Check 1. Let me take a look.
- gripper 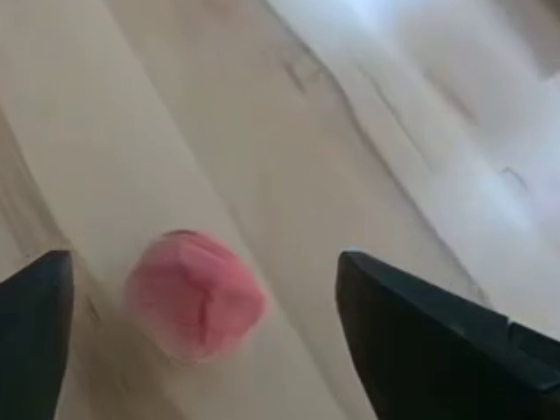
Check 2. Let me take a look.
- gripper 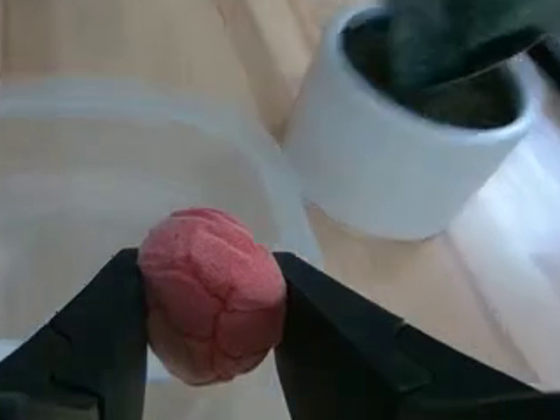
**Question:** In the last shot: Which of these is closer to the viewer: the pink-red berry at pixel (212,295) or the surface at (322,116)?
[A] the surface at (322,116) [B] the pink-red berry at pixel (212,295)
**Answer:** B

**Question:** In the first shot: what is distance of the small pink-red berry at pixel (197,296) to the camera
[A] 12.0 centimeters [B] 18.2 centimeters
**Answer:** A

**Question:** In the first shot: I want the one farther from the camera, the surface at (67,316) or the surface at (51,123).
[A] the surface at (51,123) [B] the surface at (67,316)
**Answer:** A

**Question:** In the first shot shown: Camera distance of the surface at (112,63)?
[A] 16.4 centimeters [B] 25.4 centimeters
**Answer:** A

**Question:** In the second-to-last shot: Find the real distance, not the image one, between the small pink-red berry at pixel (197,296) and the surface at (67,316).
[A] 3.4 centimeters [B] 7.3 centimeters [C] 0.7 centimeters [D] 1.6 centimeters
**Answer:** A

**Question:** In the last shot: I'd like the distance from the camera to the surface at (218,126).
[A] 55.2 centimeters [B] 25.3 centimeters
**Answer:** B

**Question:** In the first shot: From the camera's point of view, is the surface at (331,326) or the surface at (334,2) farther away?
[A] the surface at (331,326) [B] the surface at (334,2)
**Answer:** B

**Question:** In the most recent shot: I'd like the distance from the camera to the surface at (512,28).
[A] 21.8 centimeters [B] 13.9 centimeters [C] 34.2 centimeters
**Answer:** A

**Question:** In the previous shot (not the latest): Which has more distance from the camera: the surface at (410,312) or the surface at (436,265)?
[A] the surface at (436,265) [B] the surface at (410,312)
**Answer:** A

